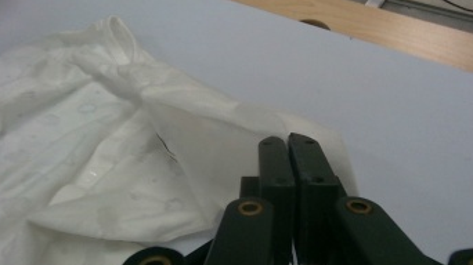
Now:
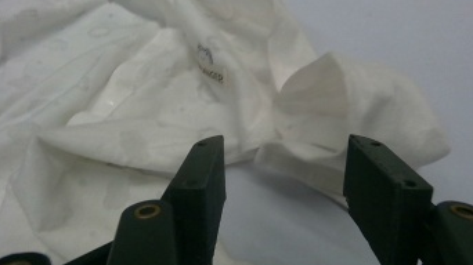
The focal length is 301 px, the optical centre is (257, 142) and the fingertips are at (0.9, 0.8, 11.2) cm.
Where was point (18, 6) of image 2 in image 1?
[18, 89]
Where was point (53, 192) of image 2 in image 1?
[38, 262]
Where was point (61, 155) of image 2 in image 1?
[47, 230]
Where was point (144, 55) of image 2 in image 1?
[124, 132]
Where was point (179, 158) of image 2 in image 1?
[147, 229]
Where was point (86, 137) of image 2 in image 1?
[68, 216]
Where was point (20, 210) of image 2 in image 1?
out of view
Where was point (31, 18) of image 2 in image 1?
[28, 99]
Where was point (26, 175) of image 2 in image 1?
[17, 252]
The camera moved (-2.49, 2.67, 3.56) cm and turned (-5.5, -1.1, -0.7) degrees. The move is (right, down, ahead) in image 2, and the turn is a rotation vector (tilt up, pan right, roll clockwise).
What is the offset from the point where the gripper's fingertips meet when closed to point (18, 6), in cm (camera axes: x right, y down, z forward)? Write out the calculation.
Same point in image 1: (18, 89)
Lens distortion: small
With the camera's turn undone = (18, 89) rotated by (5.5, 1.1, 0.7) degrees = (23, 57)
Disparity in y = 57 - 6 = 51 px
Pixels from centre = 57 - 142 = -85 px
Depth = (focal length × move down - pixels from centre × move ahead) / disparity = (301 × 2.67 - (-85) × 3.56) / 51 = (803.67 - (-302.6)) / 51 = 1106.27 / 51 = 21.7 cm
Right of the camera ≈ -17.4 cm
Down from the camera ≈ -10.0 cm
Offset = (right, down, depth) - fingertips = (-17.4, -10.0, 21.7) - (0.9, 0.8, 11.2) = (-18.3, -10.8, 10.5) cm
Is that point where the fingertips would close? no
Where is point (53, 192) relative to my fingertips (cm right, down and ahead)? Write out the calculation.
Same point in image 1: (38, 262)
Lens distortion: small
With the camera's turn undone = (38, 262) rotated by (5.5, 1.1, 0.7) degrees = (52, 226)
Disparity in y = 226 - 192 = 34 px
Pixels from centre = 226 - 142 = 84 px
Depth = (focal length × move down - pixels from centre × move ahead) / disparity = (301 × 2.67 - 84 × 3.56) / 34 = (803.67 - 299.04) / 34 = 504.63 / 34 = 14.8 cm
Right of the camera = (x - centre x) × depth / focal length = (53 - 257) × 14.8 / 301 = -10.0 cm
Down from the camera = (y - centre y) × depth / focal length = (192 - 142) × 14.8 / 301 = 2.5 cm
Offset = (right, down, depth) - fingertips = (-10.0, 2.5, 14.8) - (0.9, 0.8, 11.2) = (-10.9, 1.7, 3.6) cm
Is that point where the fingertips would close? no
